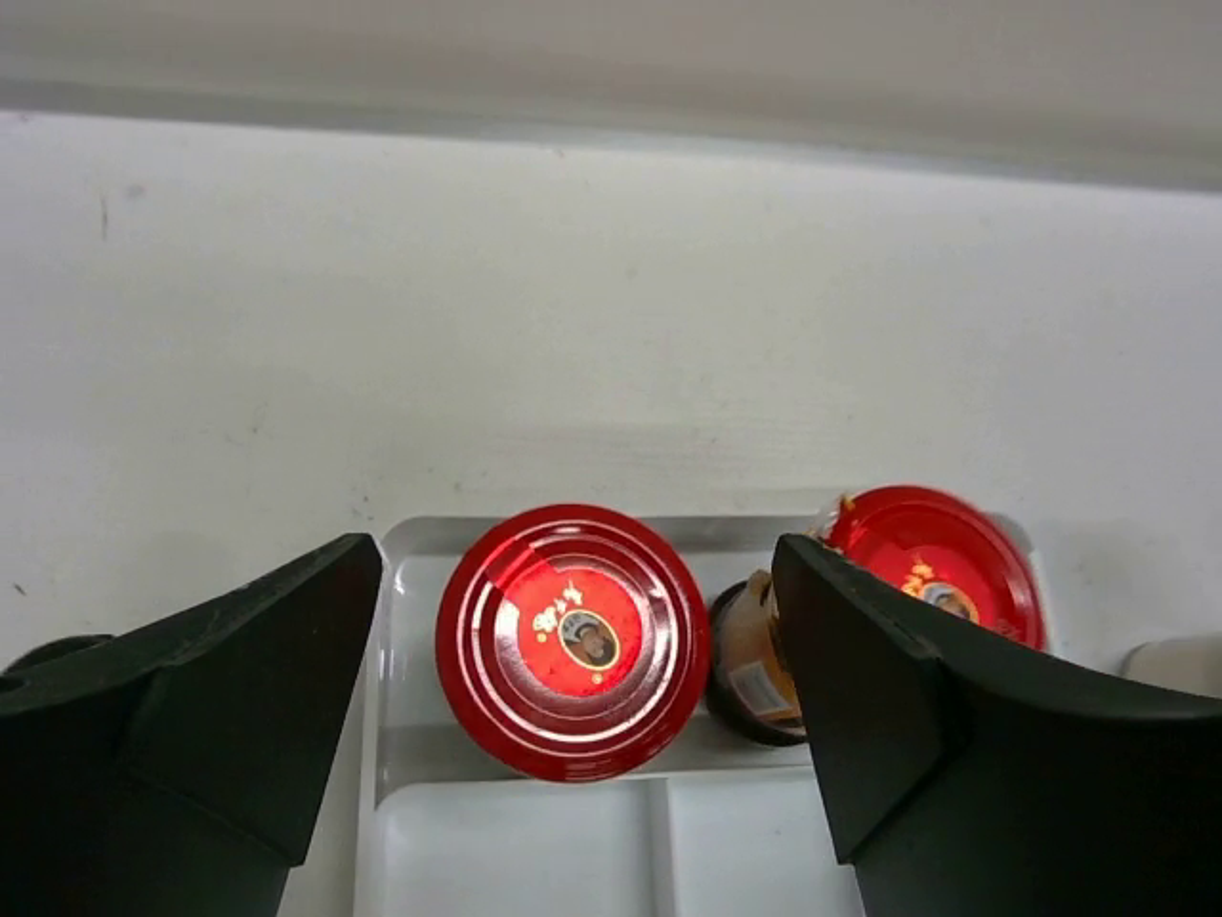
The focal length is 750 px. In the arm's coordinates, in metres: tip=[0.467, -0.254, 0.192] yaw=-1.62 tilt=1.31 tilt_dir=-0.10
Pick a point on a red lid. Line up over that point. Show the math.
Red lid: pixel (569, 621)
Spot straight below the gripper: (554, 593)
Offset right in the image ≈ 0.003 m
Offset up in the image ≈ -0.006 m
Image right, in the arm's axes = (cos(yaw), sin(yaw)) = (cos(-1.62), sin(-1.62)) = (-0.049, -0.999)
Image up, in the arm's axes = (-sin(yaw), cos(yaw)) = (0.999, -0.049)
Move = offset right * image right + offset up * image up = 0.003 * (-0.049, -0.999) + (-0.006) * (0.999, -0.049) = (-0.006, -0.003) m
Goal = tip + move = (0.467, -0.254) + (-0.006, -0.003) = (0.461, -0.257) m
Length of the move = sqrt((-0.006)^2 + (-0.003)^2) = 0.007 m
Lined up before the move (within 0.02 m)? 0.007 < 0.02, so yes
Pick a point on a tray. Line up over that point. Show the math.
Tray: pixel (711, 831)
Spot straight below the gripper: (554, 593)
Offset right in the image ≈ 0.078 m
Offset up in the image ≈ -0.056 m
Image right, in the arm's axes = (cos(yaw), sin(yaw)) = (cos(-1.62), sin(-1.62)) = (-0.049, -0.999)
Image up, in the arm's axes = (-sin(yaw), cos(yaw)) = (0.999, -0.049)
Move = offset right * image right + offset up * image up = 0.078 * (-0.049, -0.999) + (-0.056) * (0.999, -0.049) = (-0.060, -0.075) m
Goal = tip + move = (0.467, -0.254) + (-0.060, -0.075) = (0.407, -0.329) m
Length of the move = sqrt((-0.060)^2 + (-0.075)^2) = 0.096 m
Lined up before the move (within 0.02 m)? 0.096 >= 0.02, so no
